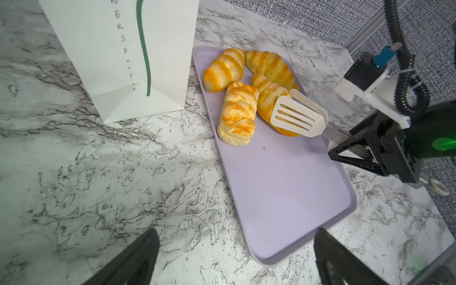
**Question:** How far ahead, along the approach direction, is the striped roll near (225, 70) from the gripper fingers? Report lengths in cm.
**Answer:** The remaining forward travel before the fingers are even with the striped roll near (225, 70) is 25.5 cm.

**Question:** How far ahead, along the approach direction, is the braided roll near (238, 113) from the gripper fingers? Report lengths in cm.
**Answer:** The remaining forward travel before the fingers are even with the braided roll near (238, 113) is 18.3 cm.

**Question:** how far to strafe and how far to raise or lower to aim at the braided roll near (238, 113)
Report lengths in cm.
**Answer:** Aligning the claw with the braided roll near (238, 113) in the end effector's frame takes 0.8 cm right and 1.8 cm up.

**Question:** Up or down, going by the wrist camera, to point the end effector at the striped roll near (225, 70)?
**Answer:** Seen from the hand camera, aiming at the striped roll near (225, 70) calls for a shift up.

